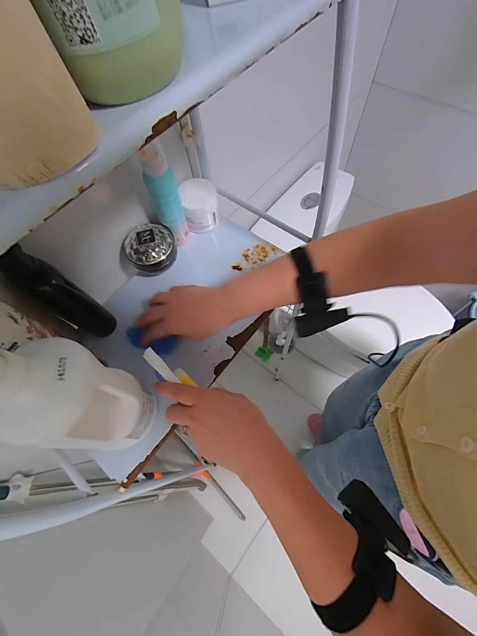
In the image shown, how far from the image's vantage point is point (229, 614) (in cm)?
83.3

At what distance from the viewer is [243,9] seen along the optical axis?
18.8 centimetres

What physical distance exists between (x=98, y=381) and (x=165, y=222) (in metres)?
0.288

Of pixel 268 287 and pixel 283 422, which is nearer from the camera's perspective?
pixel 268 287

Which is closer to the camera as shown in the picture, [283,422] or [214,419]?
[214,419]

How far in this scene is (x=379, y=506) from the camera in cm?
28.4

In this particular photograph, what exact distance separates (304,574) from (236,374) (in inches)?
39.51

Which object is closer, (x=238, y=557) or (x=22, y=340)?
(x=22, y=340)

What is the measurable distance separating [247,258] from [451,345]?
1.060ft

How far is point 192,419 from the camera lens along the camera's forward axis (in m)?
0.301

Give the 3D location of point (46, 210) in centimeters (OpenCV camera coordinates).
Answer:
(-8.9, -5.0, 12.5)

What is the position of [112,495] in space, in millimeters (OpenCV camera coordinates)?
(-157, 221, 338)

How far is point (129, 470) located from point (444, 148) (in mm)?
1201

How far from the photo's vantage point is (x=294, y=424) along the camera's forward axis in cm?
119.8

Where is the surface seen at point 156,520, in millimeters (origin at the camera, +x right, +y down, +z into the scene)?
(-286, 706, 942)

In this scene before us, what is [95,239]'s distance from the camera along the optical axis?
1.450 ft

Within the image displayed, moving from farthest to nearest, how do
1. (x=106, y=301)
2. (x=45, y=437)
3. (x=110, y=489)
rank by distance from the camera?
(x=106, y=301)
(x=110, y=489)
(x=45, y=437)

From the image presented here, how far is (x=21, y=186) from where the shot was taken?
0.117 m

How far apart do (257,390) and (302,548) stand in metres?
1.006

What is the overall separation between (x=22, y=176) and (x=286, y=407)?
4.077 feet

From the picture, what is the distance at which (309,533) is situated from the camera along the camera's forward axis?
9.37 inches

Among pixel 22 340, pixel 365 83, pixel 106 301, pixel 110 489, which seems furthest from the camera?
pixel 365 83

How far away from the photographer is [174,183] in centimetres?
39.5
